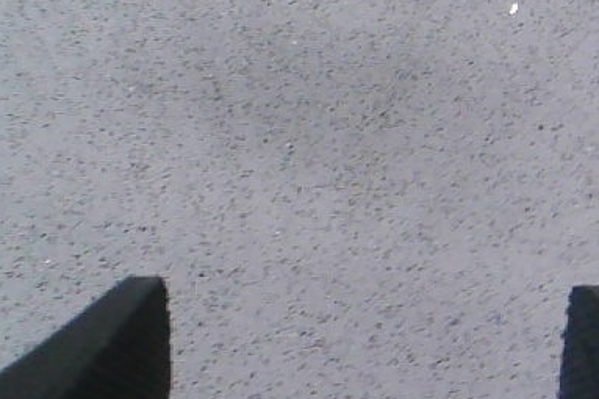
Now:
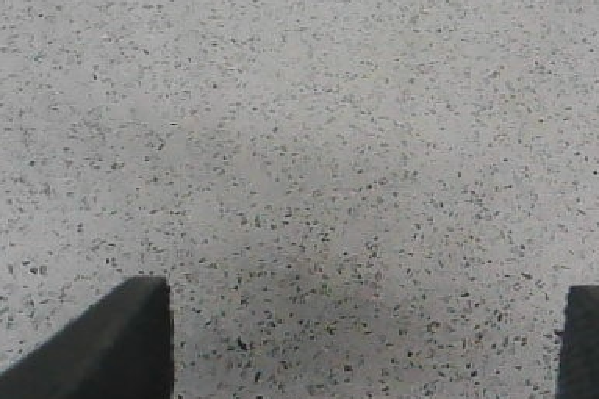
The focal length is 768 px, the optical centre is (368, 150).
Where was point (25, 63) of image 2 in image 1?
[28, 291]
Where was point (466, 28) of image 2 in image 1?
[432, 268]
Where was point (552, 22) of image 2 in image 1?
[511, 264]
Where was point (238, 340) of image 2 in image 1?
out of view
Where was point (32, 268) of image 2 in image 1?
out of view
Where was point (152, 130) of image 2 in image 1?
hidden
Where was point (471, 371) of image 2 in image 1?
out of view
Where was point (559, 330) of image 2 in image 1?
on the gripper
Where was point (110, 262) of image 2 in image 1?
out of view
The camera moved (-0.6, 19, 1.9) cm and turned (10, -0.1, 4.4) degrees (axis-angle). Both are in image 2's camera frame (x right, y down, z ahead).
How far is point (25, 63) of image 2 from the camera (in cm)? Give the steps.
Match in image 1: (28, 291)
Lens distortion: small
Without the rotation = (28, 291) rotated by (-10, 0.1, -4.4) degrees = (30, 463)
Shift in y = 463 - 63 = 400 px
Pixels from centre = 463 - 150 = 313 px
Depth = (focal length * move down - pixels from centre * move ahead) / shift = (768 * 19 - 313 * 1.9) / 400 = (14592 - 594.7) / 400 = 13997.3 / 400 = 35.0 cm
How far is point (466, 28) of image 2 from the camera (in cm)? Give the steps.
Match in image 1: (432, 268)
Lens distortion: small
Without the rotation = (432, 268) rotated by (-10, 0.1, -4.4) degrees = (451, 405)
Shift in y = 405 - 28 = 377 px
Pixels from centre = 405 - 150 = 255 px
Depth = (focal length * move down - pixels from centre * move ahead) / shift = (768 * 19 - 255 * 1.9) / 377 = (14592 - 484.5) / 377 = 14107.5 / 377 = 37.4 cm
